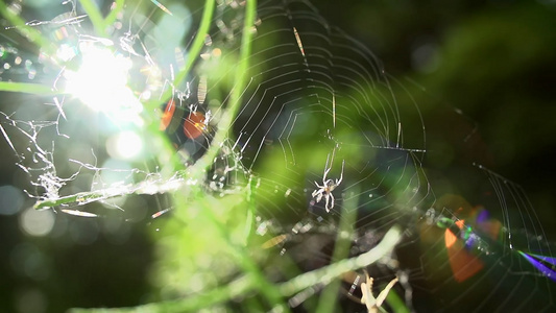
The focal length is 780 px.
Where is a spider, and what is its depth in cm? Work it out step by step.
Position in the image: (328, 188)
Edges: (324, 207), (344, 160)
Size in pixels = √((344 - 324)² + (207 - 160)²) = 51 px
True size ≈ 1.7 cm
Distance = focal length · true size / size in pixels = 780 · 1.7 / 51 = 26.0 cm
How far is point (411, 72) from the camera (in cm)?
32.1
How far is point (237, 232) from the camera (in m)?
0.30
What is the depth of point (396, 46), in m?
0.33
